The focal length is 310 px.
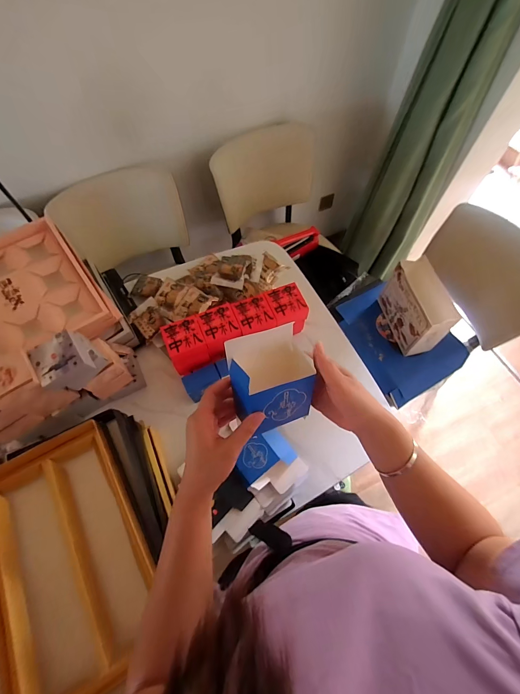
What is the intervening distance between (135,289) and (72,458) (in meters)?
0.500

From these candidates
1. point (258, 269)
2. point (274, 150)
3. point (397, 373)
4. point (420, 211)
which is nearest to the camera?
point (258, 269)

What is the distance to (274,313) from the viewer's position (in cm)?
73.1

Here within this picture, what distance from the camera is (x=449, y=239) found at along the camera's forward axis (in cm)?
108.9

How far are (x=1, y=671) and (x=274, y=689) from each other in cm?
50.1

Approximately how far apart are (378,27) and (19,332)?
1563 millimetres

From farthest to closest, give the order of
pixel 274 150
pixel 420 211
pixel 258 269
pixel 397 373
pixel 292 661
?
1. pixel 420 211
2. pixel 274 150
3. pixel 397 373
4. pixel 258 269
5. pixel 292 661

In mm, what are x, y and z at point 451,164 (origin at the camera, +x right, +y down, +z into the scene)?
(741, -703, 1180)

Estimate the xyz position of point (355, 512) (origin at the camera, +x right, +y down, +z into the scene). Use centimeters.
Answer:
(18.1, 31.4, 57.8)

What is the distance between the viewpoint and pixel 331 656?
21.3cm

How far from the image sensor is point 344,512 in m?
0.567

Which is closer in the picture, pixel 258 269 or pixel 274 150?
pixel 258 269

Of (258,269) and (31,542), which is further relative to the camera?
(258,269)

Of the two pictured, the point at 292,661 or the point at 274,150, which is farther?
the point at 274,150

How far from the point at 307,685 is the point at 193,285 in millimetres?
825

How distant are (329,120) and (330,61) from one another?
0.704 ft

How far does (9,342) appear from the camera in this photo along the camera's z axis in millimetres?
704

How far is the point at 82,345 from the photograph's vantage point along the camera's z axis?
0.634 m

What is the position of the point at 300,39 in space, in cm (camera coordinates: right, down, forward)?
(15.8, -118.7, 117.9)

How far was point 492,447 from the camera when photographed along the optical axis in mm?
1376

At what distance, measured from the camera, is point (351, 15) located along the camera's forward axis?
111.0 cm

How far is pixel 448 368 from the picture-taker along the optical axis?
1.098m

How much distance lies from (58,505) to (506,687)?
0.641 meters
